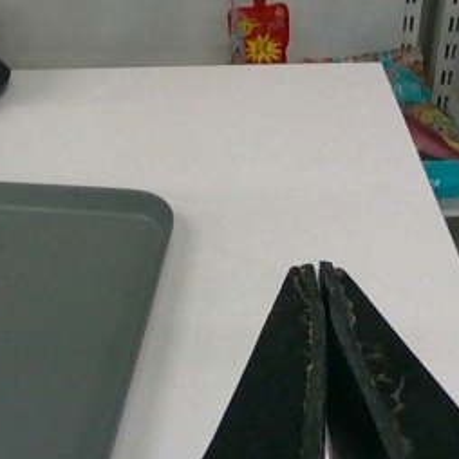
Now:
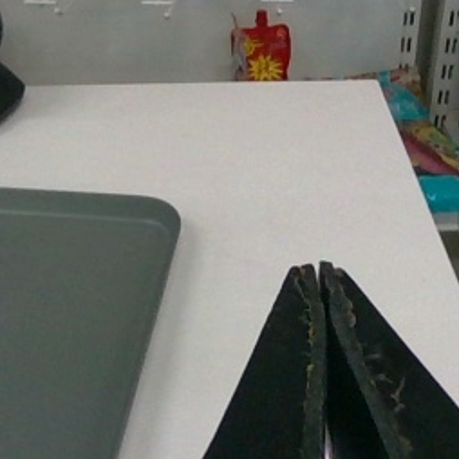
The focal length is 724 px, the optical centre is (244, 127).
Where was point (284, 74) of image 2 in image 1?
[283, 55]
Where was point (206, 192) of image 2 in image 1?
[202, 183]
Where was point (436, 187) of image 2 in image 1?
[440, 171]
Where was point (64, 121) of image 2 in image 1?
[52, 108]
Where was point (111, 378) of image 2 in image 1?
[99, 389]
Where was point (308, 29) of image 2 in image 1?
[307, 8]
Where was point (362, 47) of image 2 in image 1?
[363, 27]
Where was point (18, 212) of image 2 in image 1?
[2, 206]
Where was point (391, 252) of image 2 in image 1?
[397, 248]
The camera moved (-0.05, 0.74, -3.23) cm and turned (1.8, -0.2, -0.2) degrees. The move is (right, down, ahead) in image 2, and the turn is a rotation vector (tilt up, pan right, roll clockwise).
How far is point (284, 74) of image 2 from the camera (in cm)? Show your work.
In image 1: (283, 55)
Lens distortion: small
Corrected for the turn = (283, 55) rotated by (-1.8, 0.2, 0.2) degrees = (286, 78)
Shift in y = 78 - 74 = 4 px, too small to triangulate
Estimated depth ≈ 116.8 cm
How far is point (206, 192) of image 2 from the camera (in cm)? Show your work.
In image 1: (202, 183)
Lens distortion: small
Corrected for the turn = (202, 183) rotated by (-1.8, 0.2, 0.2) degrees = (204, 206)
Shift in y = 206 - 192 = 14 px
Pixels from centre = 206 - 127 = 79 px
Depth = (focal length * move down - pixels from centre * move ahead) / shift = (724 * 0.74 - 79 * (-3.23)) / 14 = (535.76 - (-255.17)) / 14 = 790.93 / 14 = 56.5 cm
